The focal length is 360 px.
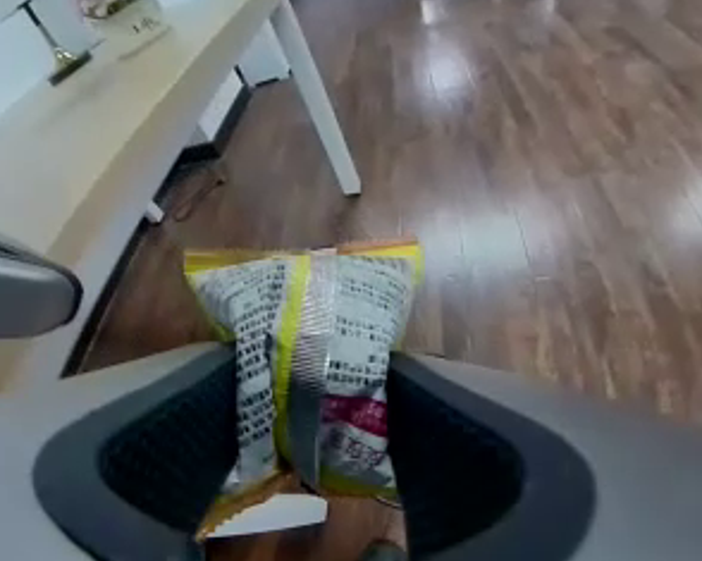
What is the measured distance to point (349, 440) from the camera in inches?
4.44

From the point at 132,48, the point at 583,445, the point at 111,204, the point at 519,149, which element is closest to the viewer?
the point at 583,445

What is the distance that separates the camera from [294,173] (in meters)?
1.344

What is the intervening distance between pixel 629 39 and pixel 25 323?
6.535 feet

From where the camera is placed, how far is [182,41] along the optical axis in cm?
39.5

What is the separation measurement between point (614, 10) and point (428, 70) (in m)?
1.081

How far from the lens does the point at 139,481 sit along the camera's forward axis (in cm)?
7.1

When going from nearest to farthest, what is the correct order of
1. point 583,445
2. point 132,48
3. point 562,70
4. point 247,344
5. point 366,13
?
point 583,445, point 247,344, point 132,48, point 562,70, point 366,13

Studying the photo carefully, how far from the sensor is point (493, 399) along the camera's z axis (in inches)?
3.27

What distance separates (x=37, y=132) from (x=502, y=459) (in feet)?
2.133

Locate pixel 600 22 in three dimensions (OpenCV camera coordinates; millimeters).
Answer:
(1252, -1134, 1246)

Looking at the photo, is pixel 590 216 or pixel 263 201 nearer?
pixel 590 216

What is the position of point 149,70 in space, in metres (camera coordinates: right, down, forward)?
(-0.260, -0.255, 0.360)

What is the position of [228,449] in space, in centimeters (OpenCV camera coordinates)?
(-3.7, 5.4, 10.9)

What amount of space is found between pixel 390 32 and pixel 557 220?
1.584m

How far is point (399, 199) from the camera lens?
43.94 inches

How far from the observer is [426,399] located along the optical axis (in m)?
0.094

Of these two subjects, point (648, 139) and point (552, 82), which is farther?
point (552, 82)

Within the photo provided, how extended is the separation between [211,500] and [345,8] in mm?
3000

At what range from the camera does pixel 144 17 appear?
43.4 centimetres

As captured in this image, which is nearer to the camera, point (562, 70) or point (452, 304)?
point (452, 304)

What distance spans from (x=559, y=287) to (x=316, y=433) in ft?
2.889

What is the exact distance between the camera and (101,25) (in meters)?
0.414
